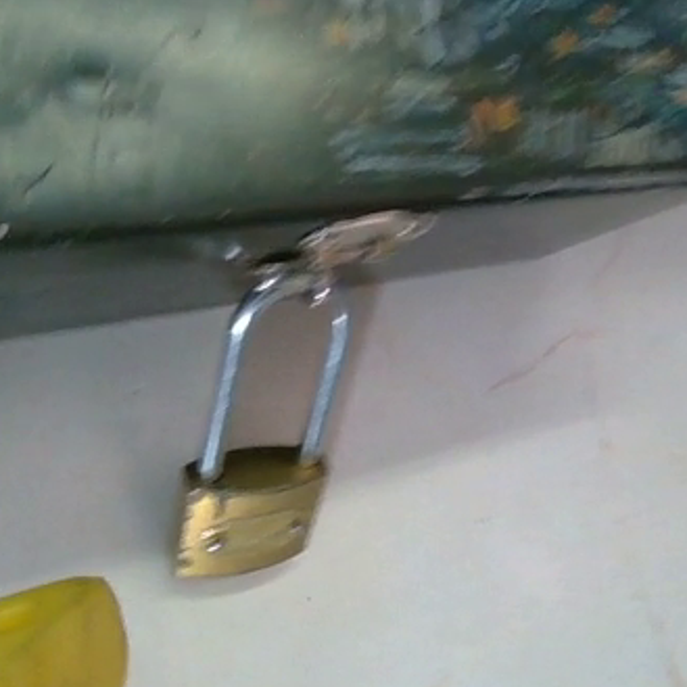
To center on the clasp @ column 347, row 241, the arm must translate left.
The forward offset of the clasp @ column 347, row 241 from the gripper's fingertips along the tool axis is 0.05m.
